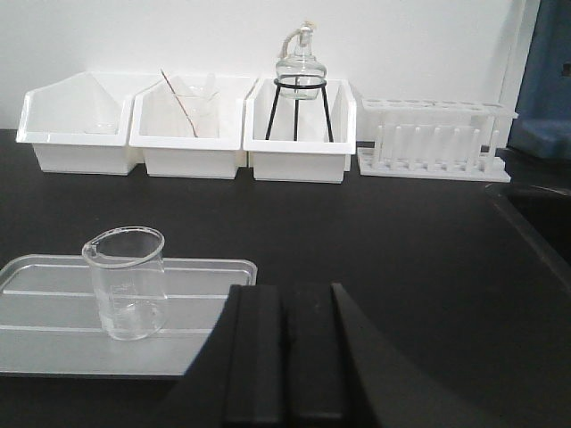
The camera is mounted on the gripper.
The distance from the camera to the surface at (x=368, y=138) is 83.6 centimeters.
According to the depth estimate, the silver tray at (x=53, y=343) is 34.2 centimeters from the camera.
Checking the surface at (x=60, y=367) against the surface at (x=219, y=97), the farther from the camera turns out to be the surface at (x=219, y=97).
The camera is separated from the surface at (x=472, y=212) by 56.9 centimeters.
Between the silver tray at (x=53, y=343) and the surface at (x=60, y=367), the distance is 2.7 centimeters.
